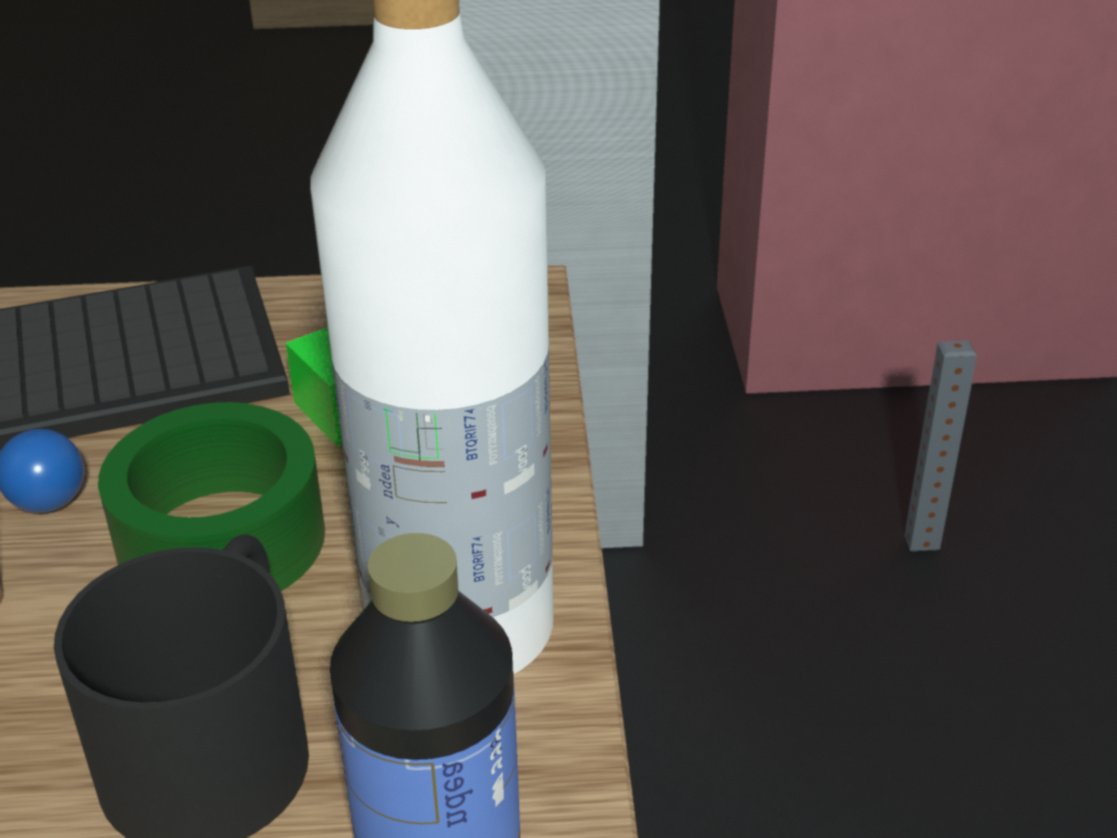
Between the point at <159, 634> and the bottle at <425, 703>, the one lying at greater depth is the point at <159, 634>.
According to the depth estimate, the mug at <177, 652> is 64cm from the camera.
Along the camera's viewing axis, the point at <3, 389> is 82cm out.
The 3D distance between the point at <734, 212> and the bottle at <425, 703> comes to 195cm.
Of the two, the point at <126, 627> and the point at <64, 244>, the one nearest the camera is the point at <126, 627>.
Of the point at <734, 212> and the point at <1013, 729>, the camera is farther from the point at <734, 212>.
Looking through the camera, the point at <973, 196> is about 216cm away.
